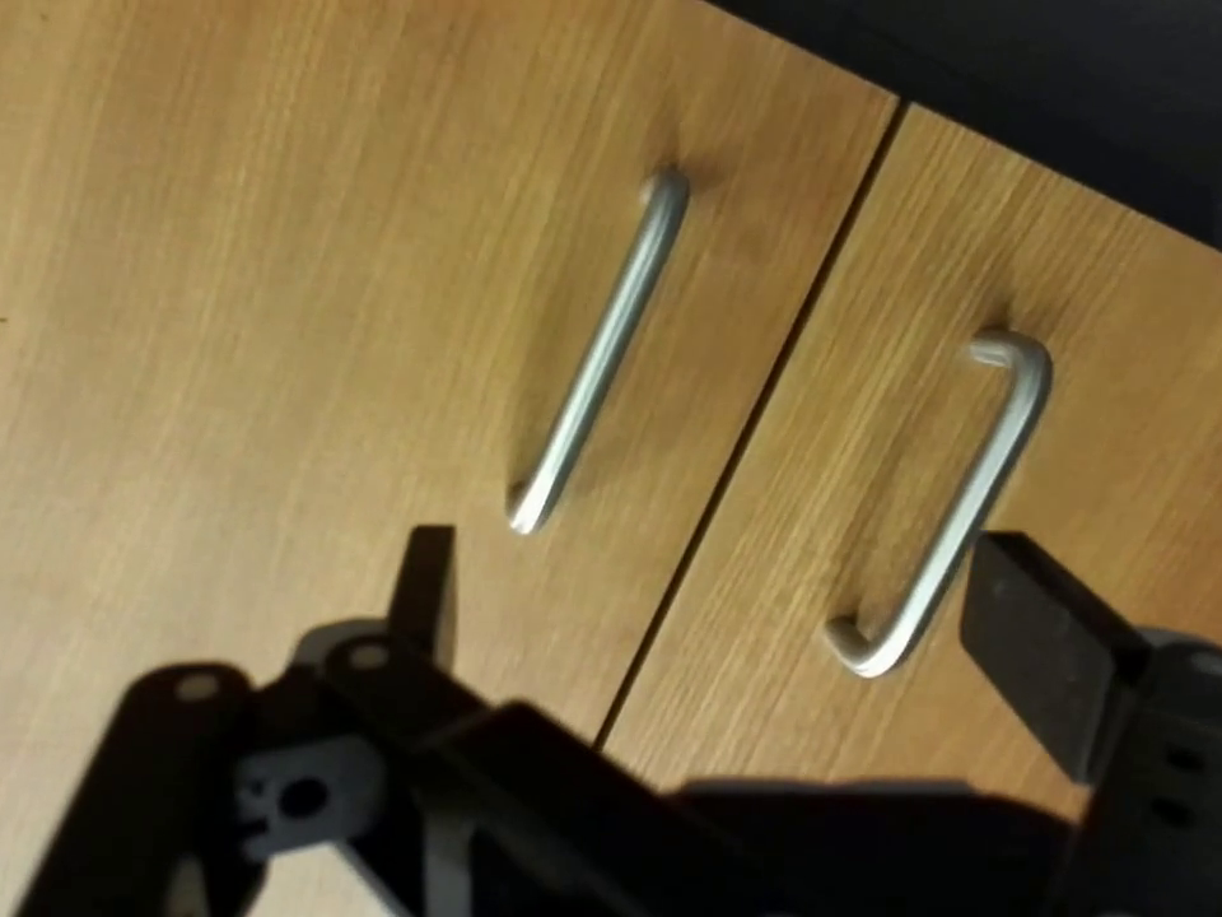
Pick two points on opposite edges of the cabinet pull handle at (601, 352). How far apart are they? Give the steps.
Actual size ~ 10.1 cm
Opposite edges: (523, 534), (680, 169)
Size in the image = sqrt((680 - 523)**2 + (534 - 169)**2) = 397 px
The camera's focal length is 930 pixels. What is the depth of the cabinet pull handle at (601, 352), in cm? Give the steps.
Depth = focal length * actual size / size in the image = 930 * 10.1 / 397 = 23.7 cm
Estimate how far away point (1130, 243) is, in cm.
26.6
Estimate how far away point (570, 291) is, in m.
0.260
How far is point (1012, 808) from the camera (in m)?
0.093
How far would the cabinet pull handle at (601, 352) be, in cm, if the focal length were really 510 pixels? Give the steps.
Depth = focal length * actual size / size in the image = 510 * 10.1 / 397 = 13.0 cm
